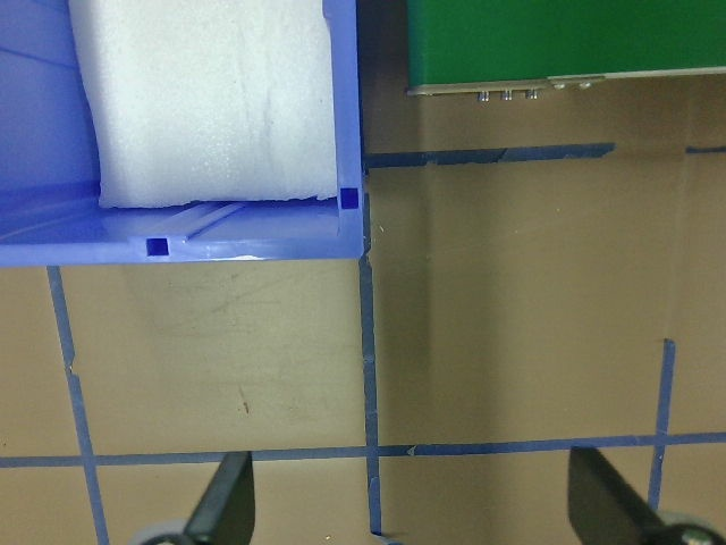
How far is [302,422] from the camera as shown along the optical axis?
437 mm

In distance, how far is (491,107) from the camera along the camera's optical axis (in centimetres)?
37.4

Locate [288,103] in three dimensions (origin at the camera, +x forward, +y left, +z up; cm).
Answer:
(34.3, 5.0, 11.1)

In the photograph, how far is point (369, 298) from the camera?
1.344 ft

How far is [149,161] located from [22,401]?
24.2cm

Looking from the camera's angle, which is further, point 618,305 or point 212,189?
point 618,305

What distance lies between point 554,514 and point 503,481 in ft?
0.187

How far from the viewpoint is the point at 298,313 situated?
41.4 centimetres

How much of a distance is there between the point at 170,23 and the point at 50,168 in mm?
117

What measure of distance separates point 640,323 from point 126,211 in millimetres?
391

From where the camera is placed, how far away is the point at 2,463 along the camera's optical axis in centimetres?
44.7

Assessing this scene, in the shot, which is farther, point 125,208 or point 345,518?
point 345,518

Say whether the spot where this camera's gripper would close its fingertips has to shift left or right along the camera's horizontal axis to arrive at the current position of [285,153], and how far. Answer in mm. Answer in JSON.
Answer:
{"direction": "left", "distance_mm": 66}

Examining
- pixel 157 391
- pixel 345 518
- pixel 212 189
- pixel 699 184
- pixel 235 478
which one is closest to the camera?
pixel 235 478

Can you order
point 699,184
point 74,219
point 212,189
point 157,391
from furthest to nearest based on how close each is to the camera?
1. point 157,391
2. point 699,184
3. point 212,189
4. point 74,219

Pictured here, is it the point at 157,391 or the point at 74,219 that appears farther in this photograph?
the point at 157,391

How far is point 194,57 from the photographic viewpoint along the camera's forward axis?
1.103 feet

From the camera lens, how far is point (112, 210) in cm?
35.6

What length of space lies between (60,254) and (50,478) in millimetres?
291

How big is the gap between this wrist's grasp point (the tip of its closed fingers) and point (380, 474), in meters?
0.309

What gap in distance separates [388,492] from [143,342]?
0.240 meters

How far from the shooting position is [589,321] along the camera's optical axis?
0.414 metres

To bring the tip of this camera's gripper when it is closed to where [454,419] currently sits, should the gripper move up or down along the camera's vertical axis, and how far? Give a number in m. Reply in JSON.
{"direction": "down", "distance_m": 0.062}

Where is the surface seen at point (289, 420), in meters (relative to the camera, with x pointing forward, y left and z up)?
(0.436, 0.063, -0.121)

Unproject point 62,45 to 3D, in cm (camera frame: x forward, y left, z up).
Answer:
(32.7, 18.9, 14.3)

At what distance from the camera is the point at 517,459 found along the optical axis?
444 mm

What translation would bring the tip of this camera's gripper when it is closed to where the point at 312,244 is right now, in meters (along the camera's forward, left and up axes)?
(0.096, 0.039, 0.072)
